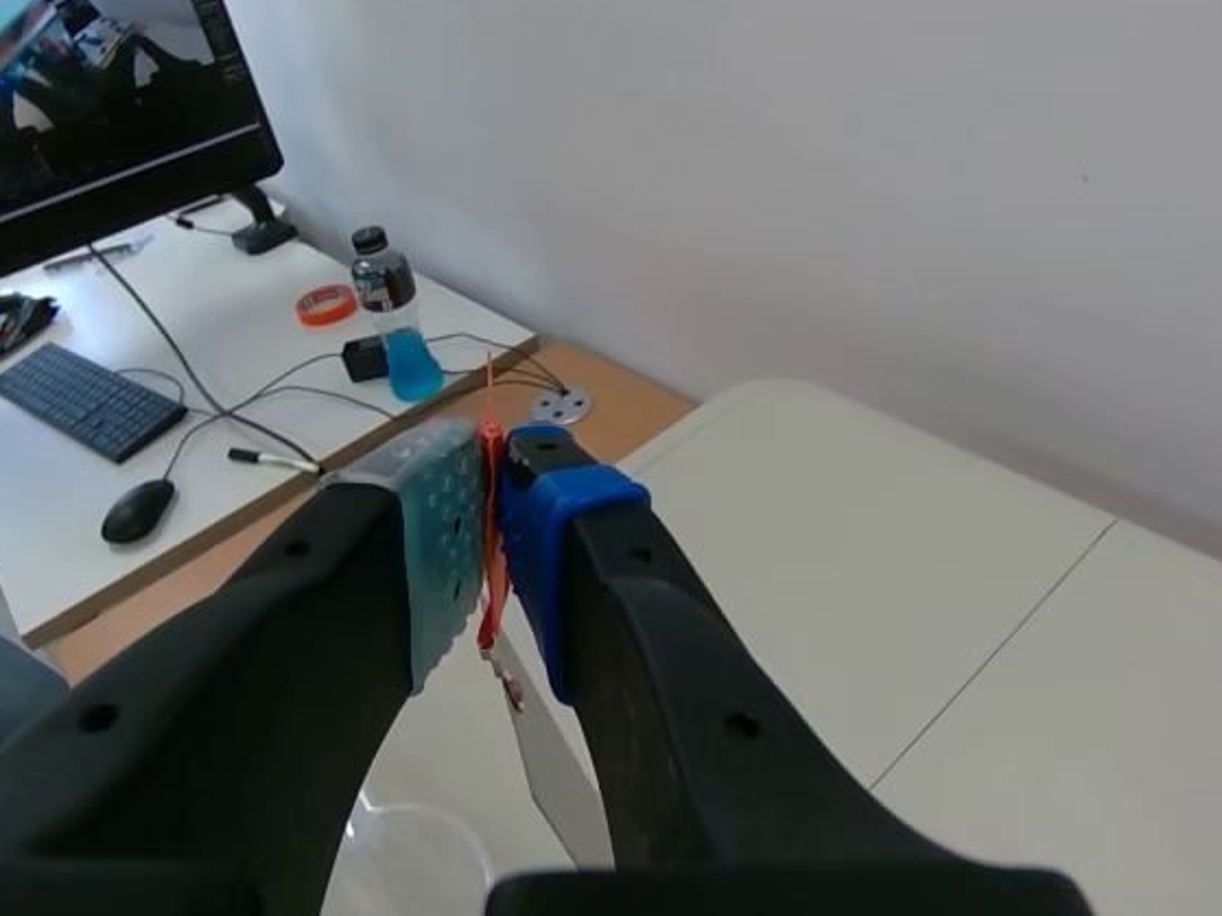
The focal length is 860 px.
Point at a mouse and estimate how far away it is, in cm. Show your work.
Pixel: (138, 510)
Opposite edges: (109, 541), (170, 481)
Apparent size = sqrt((170 - 109)^2 + (541 - 481)^2) = 86 px
Actual size: about 9.5 cm
Depth = focal length * actual size / apparent size = 860 * 9.5 / 86 = 95.0 cm
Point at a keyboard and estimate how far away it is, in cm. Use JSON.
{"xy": [114, 416], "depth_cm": 115.1}
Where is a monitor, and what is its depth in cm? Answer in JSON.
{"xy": [62, 95], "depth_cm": 114.5}
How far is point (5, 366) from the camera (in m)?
1.334
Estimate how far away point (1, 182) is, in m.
1.141
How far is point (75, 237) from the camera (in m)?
1.220
